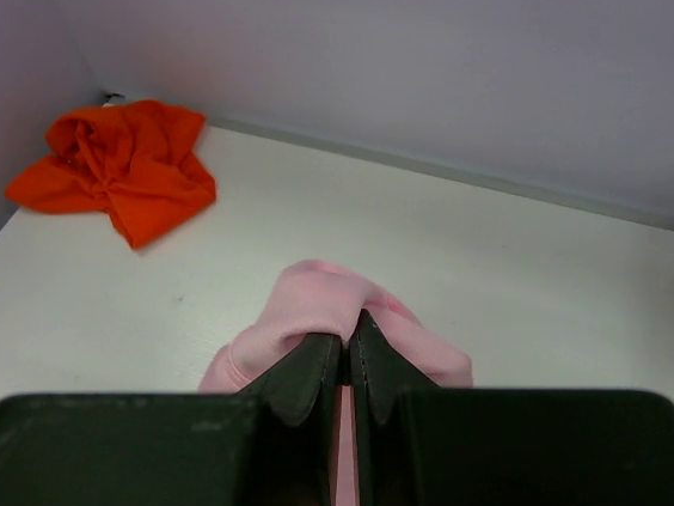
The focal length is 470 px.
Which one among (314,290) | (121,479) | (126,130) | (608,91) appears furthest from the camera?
(126,130)

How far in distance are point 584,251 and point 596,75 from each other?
21.5 cm

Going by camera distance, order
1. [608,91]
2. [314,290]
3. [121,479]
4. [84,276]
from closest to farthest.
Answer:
[121,479] → [314,290] → [608,91] → [84,276]

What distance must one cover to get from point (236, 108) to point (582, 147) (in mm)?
499

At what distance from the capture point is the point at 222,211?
2.122 feet

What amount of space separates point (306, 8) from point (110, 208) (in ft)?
1.178

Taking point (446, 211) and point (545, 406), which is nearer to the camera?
point (545, 406)

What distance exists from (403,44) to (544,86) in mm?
171

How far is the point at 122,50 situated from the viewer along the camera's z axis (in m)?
0.704

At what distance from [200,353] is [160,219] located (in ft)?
0.612

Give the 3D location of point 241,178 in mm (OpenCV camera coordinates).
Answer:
(-135, -106, 675)

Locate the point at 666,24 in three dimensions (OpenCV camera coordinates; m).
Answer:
(0.318, -0.220, 0.443)

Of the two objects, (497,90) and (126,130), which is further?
(126,130)

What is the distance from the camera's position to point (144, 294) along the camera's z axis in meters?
0.584

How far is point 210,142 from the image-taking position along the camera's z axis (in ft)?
2.341

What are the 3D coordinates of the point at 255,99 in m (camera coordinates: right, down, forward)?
(-0.122, -0.229, 0.704)

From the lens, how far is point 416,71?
57.5cm

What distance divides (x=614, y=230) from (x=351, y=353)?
62.7 cm

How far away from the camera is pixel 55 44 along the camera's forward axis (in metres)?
0.691

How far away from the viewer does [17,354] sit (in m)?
0.548

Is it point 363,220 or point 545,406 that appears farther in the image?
point 363,220

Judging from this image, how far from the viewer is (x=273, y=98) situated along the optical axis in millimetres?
690

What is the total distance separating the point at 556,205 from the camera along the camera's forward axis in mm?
639
